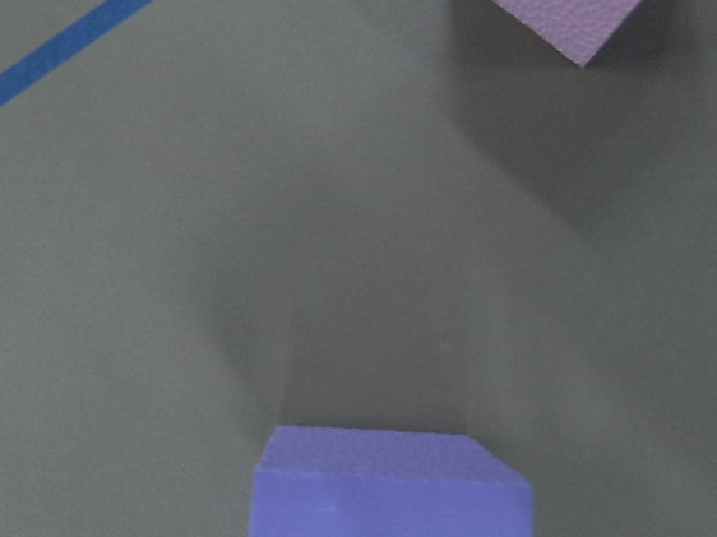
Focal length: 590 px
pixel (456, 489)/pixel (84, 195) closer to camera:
pixel (456, 489)
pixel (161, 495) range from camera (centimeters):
19
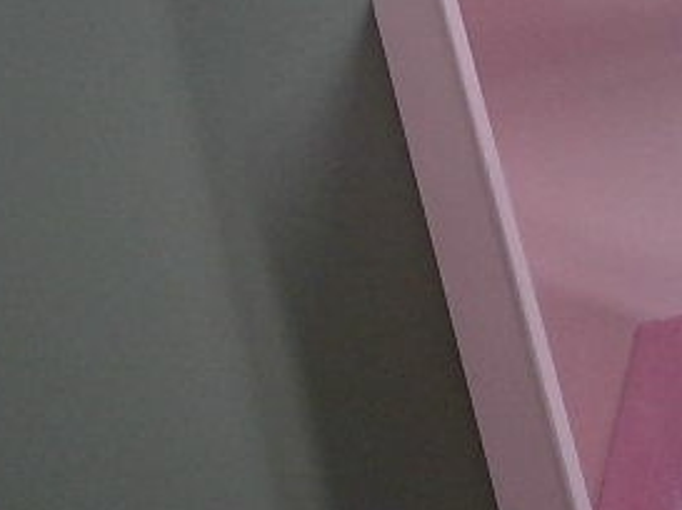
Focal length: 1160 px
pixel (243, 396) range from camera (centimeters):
36
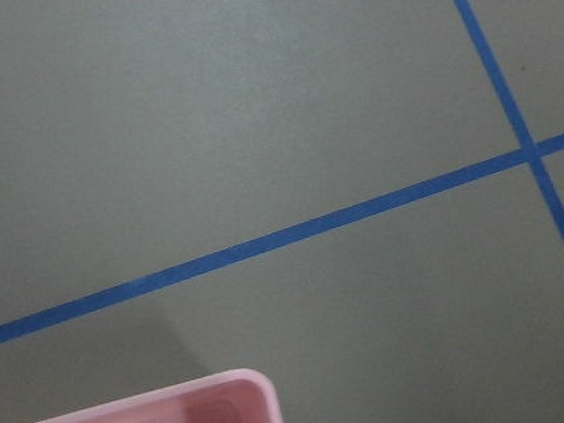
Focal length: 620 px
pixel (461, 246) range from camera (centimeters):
40
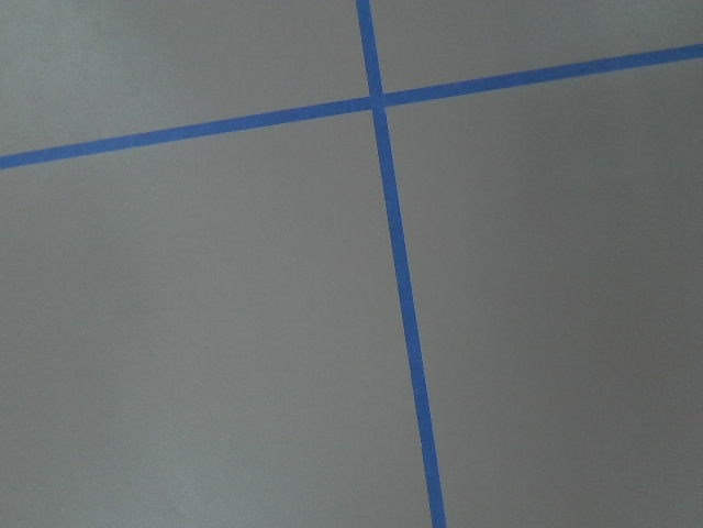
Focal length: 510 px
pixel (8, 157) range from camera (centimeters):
39
